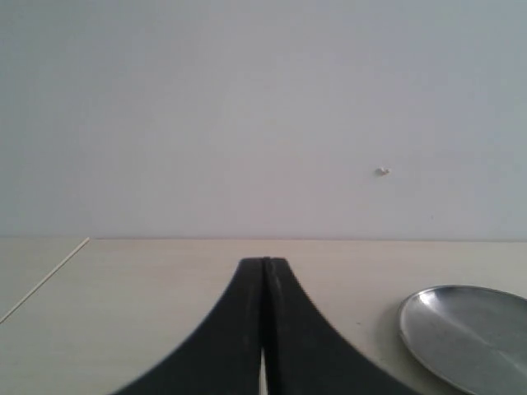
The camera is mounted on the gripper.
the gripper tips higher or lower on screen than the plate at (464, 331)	higher
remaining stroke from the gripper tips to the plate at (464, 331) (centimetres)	26.5
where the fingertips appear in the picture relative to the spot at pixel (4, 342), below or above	above
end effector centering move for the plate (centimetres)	22.2 to the right, 24.5 down
